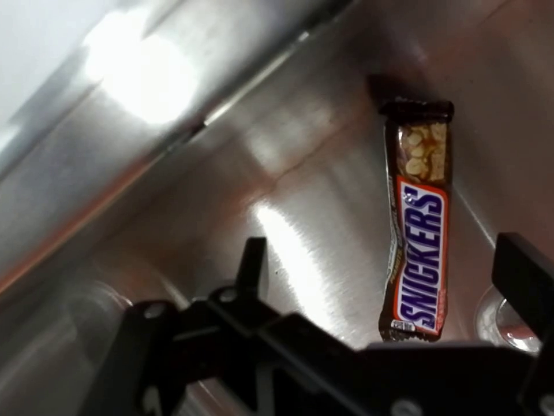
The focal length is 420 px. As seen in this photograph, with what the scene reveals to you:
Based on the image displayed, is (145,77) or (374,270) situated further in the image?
(374,270)

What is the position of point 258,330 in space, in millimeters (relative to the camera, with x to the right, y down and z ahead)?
(-4, 27, 95)

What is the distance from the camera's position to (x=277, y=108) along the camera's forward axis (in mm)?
220

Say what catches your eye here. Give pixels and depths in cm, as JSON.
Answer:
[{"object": "packet", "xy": [419, 231], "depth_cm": 20.7}]

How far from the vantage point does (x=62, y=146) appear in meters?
0.115

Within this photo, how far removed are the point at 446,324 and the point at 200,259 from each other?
0.149 m

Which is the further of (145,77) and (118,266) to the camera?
(118,266)

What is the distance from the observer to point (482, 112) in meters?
0.205

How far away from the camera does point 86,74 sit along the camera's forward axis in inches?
4.18

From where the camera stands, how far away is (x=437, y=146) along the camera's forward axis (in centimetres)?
19.4

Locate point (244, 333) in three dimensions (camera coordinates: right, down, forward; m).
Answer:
(-0.008, 0.029, 0.100)

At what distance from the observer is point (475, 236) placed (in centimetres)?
22.5

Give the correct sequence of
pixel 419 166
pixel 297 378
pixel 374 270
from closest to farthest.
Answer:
pixel 297 378, pixel 419 166, pixel 374 270

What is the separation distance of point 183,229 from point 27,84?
124 millimetres

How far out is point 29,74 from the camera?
251mm

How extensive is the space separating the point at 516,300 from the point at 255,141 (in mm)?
143

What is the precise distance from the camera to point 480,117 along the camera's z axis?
0.206 metres

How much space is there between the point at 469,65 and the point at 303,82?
81 mm
